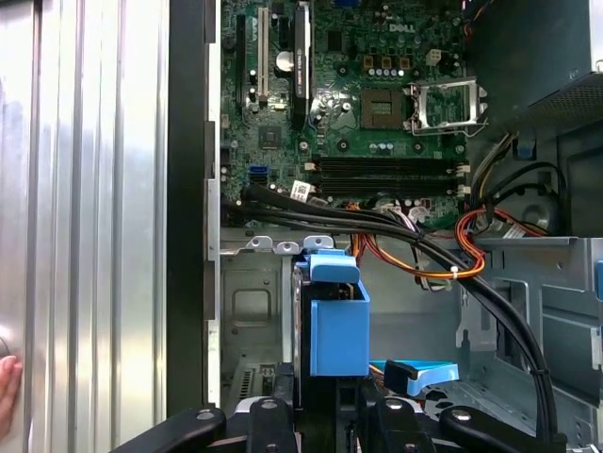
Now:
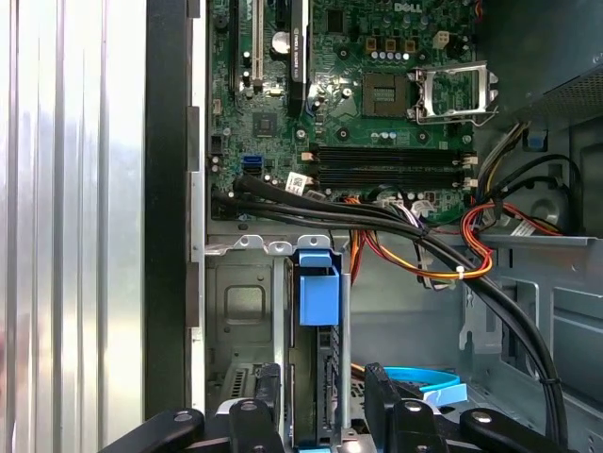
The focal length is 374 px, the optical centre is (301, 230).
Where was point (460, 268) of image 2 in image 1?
[454, 268]
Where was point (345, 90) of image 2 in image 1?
[344, 104]
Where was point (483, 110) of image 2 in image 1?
[474, 122]
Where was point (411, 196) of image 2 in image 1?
[408, 203]
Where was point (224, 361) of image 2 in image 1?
[232, 362]
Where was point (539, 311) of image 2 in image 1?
[529, 309]
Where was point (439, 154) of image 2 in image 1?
[434, 163]
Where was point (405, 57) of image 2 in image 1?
[400, 73]
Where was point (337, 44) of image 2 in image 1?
[337, 62]
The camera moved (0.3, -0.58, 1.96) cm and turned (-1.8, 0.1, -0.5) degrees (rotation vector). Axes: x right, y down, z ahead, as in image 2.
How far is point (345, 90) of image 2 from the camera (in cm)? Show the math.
In image 1: (344, 104)
Lens distortion: small
Without the rotation = (344, 104) rotated by (1.8, -0.1, 0.5) degrees = (345, 91)
Shift in y = 91 − 90 = 1 px, too small to triangulate
Depth ≈ 33.9 cm
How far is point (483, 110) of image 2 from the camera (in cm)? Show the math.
In image 1: (474, 122)
Lens distortion: small
Without the rotation = (474, 122) rotated by (1.8, -0.1, 0.5) degrees = (476, 111)
Shift in x = 476 − 483 = -7 px, too small to triangulate
Depth ≈ 32.3 cm
